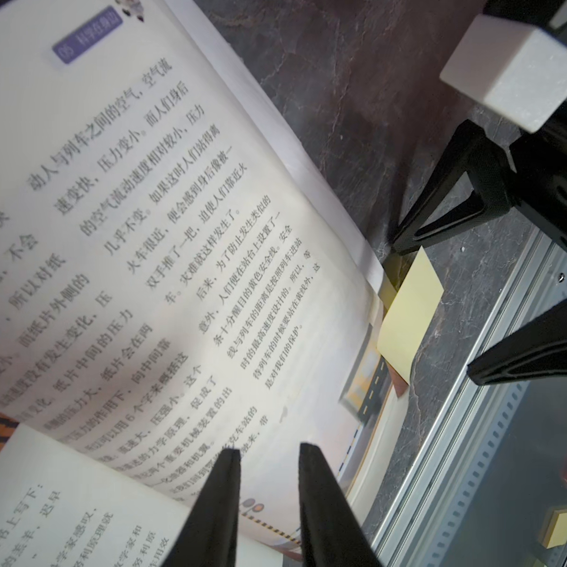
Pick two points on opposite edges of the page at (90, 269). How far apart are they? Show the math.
Actual span ≈ 14.2 cm
Opposite edges: (16, 419), (198, 51)
Span in the image = √((198 - 16)² + (419 - 51)²) = 411 px
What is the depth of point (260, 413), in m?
0.142
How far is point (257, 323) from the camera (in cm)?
13.9
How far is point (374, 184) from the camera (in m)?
0.205
